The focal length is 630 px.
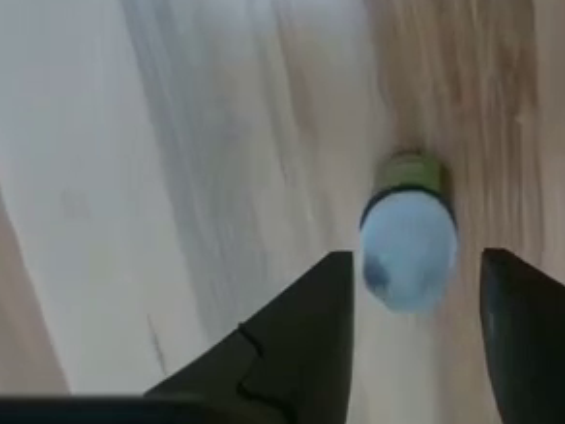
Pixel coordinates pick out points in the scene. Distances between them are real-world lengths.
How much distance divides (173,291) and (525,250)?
0.279ft

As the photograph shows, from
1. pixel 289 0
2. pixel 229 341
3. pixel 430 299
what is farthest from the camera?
pixel 289 0

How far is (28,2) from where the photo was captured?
5.54 inches

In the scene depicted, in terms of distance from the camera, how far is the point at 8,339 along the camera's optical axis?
176mm

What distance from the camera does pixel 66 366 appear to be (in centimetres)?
17.5

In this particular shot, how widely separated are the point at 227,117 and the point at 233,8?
0.024 metres

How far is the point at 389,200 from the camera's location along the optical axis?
10.6 cm

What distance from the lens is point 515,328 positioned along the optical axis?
83 mm

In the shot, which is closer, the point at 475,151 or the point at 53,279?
the point at 475,151

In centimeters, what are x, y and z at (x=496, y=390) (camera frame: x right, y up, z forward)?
(3.3, -2.8, 9.5)

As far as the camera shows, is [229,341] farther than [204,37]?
No

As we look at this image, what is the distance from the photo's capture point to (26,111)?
5.93 inches

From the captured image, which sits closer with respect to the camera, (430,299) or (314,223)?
(430,299)

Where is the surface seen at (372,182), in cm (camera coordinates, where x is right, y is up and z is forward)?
(2.0, 0.7, 14.0)

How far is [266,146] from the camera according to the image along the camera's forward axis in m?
0.141

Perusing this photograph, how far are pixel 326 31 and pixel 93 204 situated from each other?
69 millimetres

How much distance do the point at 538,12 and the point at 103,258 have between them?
0.116 meters

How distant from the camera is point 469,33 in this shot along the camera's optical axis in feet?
0.405

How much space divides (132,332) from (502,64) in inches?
4.38

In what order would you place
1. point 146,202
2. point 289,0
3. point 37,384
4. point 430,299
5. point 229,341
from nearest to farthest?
point 229,341 → point 430,299 → point 289,0 → point 146,202 → point 37,384

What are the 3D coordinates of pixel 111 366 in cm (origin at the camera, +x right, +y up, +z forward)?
(-4.4, -4.0, 17.2)

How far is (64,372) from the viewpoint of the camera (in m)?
0.176

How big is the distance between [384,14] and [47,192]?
0.295 feet
